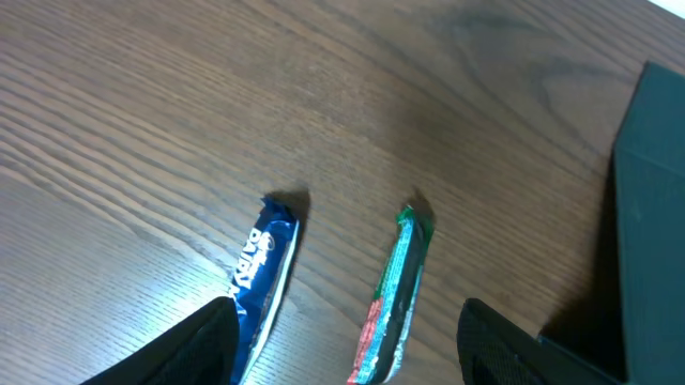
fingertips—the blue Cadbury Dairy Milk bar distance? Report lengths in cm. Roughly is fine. About 16 centimeters.
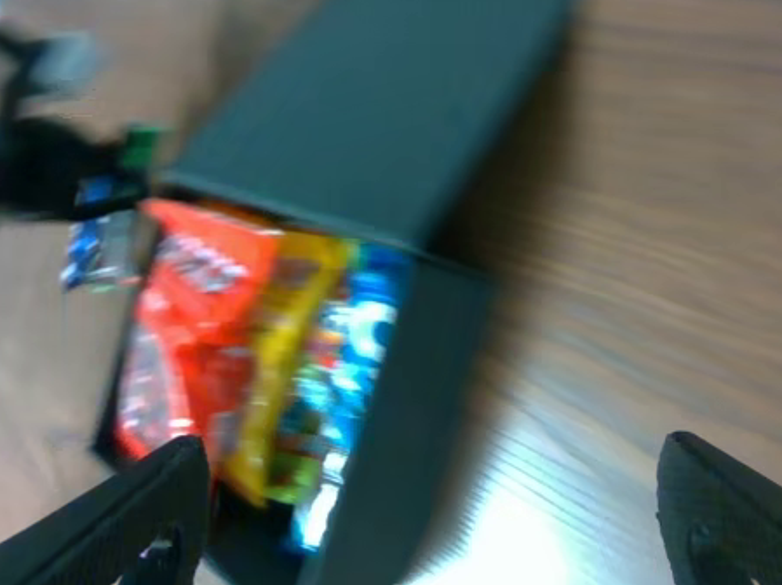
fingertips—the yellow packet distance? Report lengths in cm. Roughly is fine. About 23 centimeters.
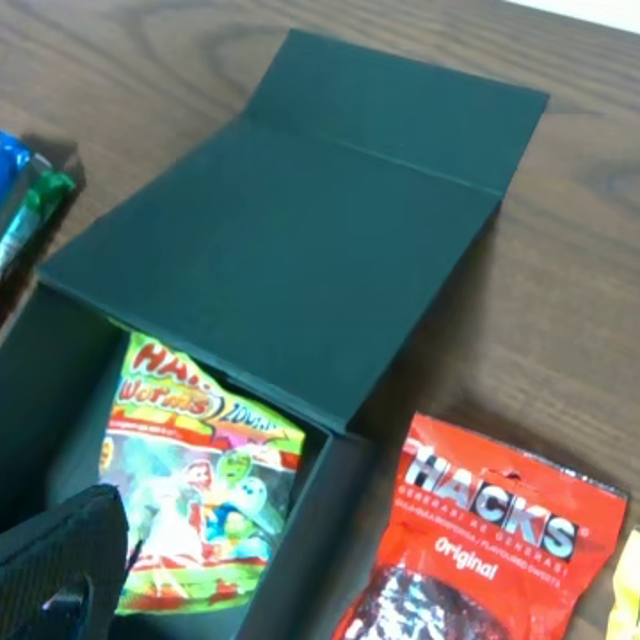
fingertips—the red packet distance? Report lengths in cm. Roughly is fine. About 20 centimeters.
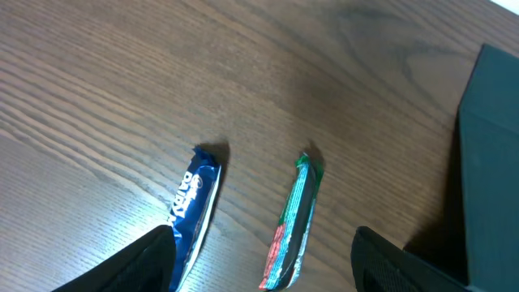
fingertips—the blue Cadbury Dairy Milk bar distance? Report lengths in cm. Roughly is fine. About 16 centimeters.
